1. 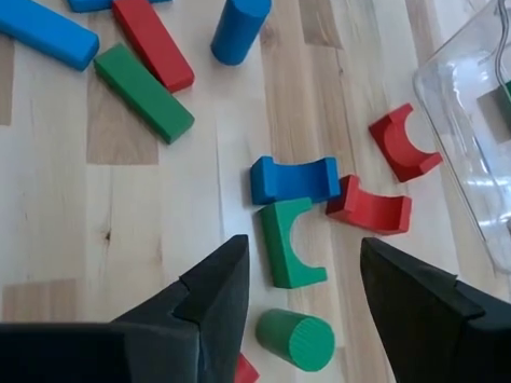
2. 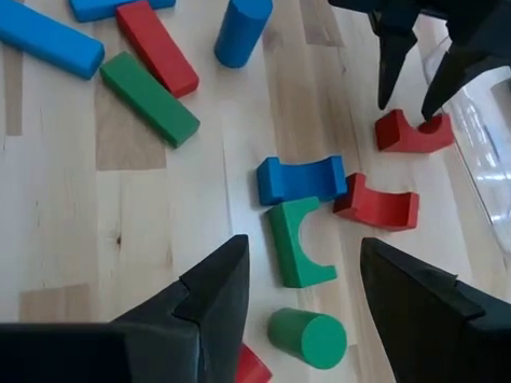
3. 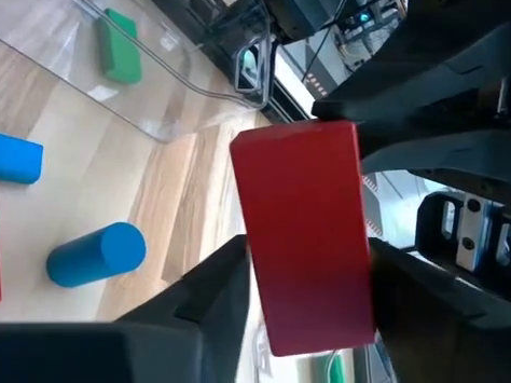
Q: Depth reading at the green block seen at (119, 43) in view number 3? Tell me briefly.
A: Estimated at 28.4 centimeters.
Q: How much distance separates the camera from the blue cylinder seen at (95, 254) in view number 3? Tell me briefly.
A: The depth is 19.3 centimeters.
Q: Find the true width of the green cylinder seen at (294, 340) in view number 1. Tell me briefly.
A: It's about 2.8 centimeters across.
